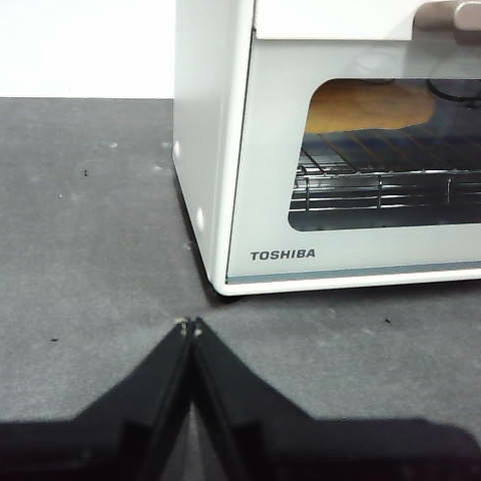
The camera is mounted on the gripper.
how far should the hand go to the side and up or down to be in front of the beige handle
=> Translate 4.2 in right and 3.6 in up.
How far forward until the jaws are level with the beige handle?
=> Around 3.8 in to go.
